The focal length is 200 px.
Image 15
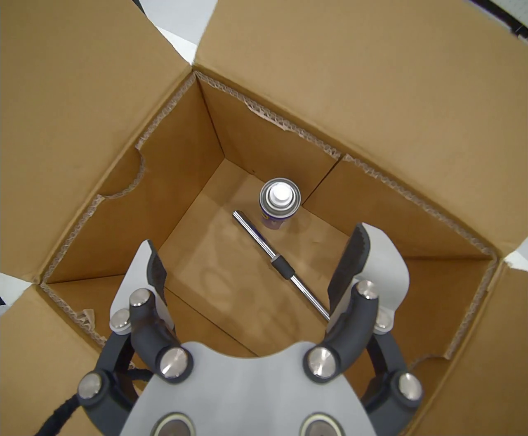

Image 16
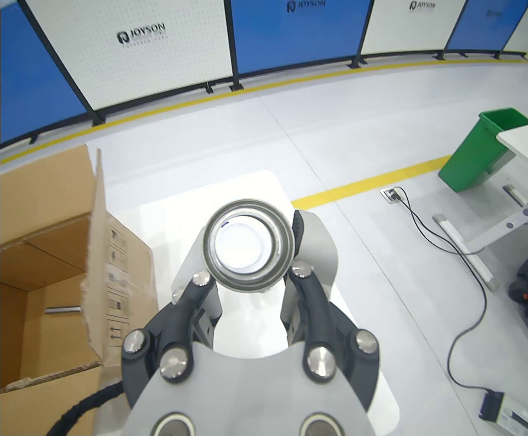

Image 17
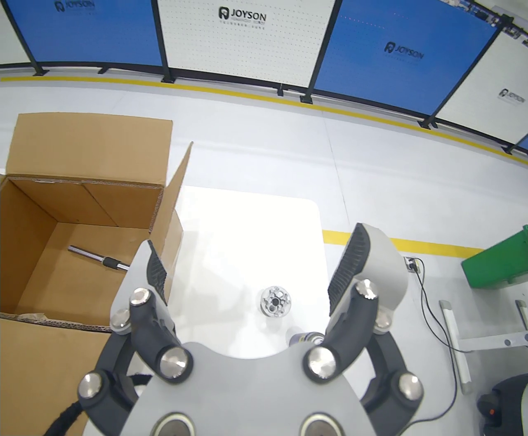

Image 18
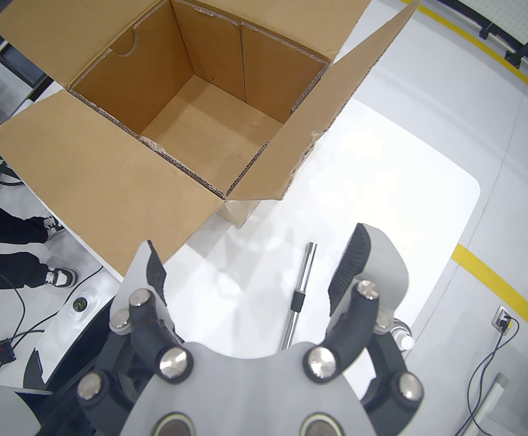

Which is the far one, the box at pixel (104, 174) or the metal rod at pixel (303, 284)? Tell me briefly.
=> The metal rod, I'd say.
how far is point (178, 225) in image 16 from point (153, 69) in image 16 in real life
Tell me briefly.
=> Looks like 211.4 centimetres.
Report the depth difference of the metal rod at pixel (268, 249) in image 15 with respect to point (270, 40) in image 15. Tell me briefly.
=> The gap is 14.1 centimetres.
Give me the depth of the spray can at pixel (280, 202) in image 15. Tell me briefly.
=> Roughly 19.8 centimetres.
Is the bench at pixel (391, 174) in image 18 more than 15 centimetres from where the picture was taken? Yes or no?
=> Yes
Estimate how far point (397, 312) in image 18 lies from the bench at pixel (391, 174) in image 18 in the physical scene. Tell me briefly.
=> Straight line: 25.4 centimetres.
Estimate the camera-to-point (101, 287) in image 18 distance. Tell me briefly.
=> 65.8 centimetres from the camera.
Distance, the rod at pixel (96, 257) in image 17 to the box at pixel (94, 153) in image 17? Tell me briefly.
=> Roughly 21.4 centimetres.
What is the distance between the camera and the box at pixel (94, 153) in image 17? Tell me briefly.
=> 32.6 centimetres from the camera.
